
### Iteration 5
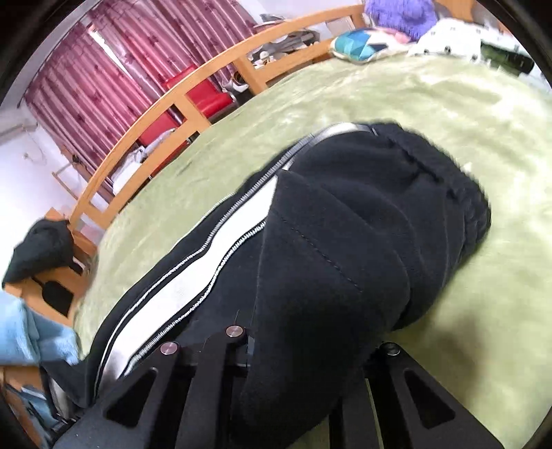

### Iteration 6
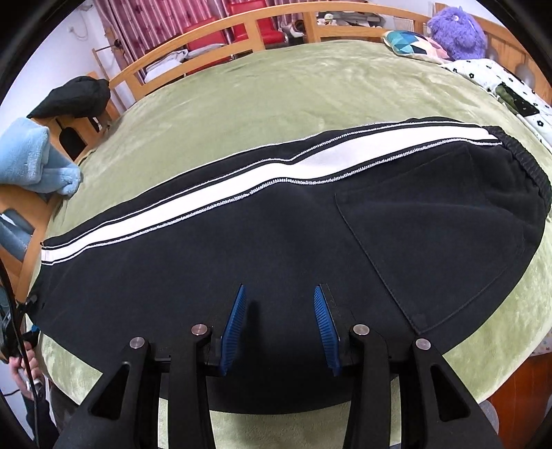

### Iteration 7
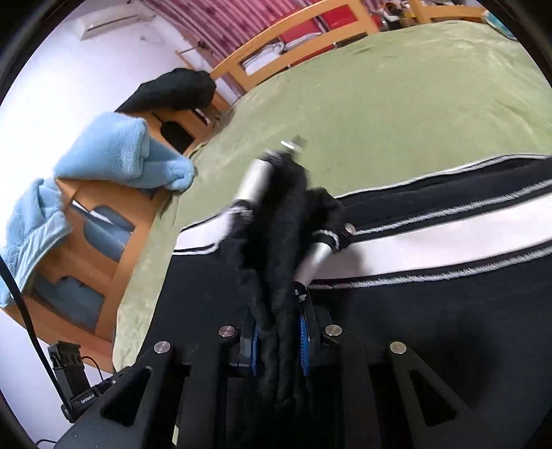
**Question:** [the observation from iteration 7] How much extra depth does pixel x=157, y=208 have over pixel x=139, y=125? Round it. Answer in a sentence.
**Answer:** Along the optical axis, pixel x=157, y=208 lies beyond pixel x=139, y=125 by 19 centimeters.

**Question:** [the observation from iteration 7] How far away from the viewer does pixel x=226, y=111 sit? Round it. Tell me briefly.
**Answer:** Pixel x=226, y=111 appears at a camera distance of 99 centimeters.

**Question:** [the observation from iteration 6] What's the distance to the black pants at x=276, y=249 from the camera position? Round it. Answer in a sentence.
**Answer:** From where the picture was taken, the black pants at x=276, y=249 are about 17 centimeters away.

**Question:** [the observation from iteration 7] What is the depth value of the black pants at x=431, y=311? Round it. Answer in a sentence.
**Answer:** The distance from the camera to the black pants at x=431, y=311 is 10 centimeters.

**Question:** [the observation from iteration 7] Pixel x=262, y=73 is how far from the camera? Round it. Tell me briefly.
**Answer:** The depth of pixel x=262, y=73 is 81 centimeters.

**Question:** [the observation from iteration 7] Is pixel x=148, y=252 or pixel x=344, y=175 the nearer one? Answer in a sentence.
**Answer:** From the camera's viewpoint, the closer of pixel x=148, y=252 and pixel x=344, y=175 is pixel x=344, y=175.

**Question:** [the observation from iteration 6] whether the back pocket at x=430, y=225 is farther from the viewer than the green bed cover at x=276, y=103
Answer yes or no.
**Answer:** No.

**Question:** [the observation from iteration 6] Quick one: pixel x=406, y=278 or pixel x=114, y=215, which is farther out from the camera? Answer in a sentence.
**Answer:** Of the pair pixel x=114, y=215 and pixel x=406, y=278, the one farther out is pixel x=114, y=215.

